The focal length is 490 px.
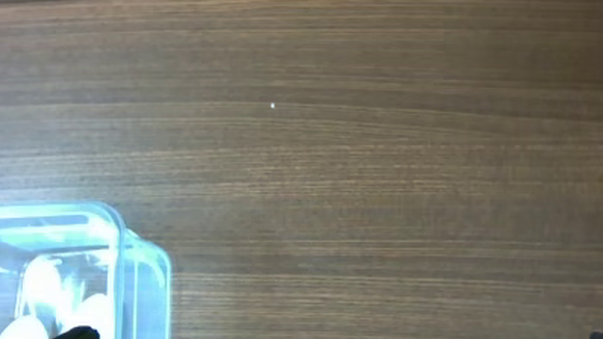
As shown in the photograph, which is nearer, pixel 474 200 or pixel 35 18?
pixel 474 200

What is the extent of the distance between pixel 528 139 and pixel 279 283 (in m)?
0.210

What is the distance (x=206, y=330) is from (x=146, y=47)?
9.01 inches

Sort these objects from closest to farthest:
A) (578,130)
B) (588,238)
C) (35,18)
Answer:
1. (588,238)
2. (578,130)
3. (35,18)

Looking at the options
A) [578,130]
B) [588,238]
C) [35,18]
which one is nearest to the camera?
[588,238]

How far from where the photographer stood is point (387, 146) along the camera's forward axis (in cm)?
36.3

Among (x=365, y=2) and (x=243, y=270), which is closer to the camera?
(x=243, y=270)

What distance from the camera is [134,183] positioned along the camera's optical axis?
379 millimetres

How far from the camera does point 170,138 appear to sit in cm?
38.6

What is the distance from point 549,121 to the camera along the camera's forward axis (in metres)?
0.354

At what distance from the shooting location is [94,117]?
398 mm

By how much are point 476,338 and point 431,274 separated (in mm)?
51

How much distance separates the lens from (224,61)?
0.399m

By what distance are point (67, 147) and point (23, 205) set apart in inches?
2.07

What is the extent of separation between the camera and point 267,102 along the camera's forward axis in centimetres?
38.5

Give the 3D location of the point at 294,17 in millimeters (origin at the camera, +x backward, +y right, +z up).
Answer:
(-403, -5, 124)

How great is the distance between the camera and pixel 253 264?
351 millimetres

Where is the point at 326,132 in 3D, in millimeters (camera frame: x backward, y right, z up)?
(-372, 20, 28)

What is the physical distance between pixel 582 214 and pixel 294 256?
207 mm

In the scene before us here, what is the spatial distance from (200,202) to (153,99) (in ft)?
0.308

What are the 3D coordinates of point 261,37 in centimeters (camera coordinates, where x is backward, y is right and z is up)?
(-40.1, -3.1, 10.7)

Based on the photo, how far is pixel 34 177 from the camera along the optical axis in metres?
0.390
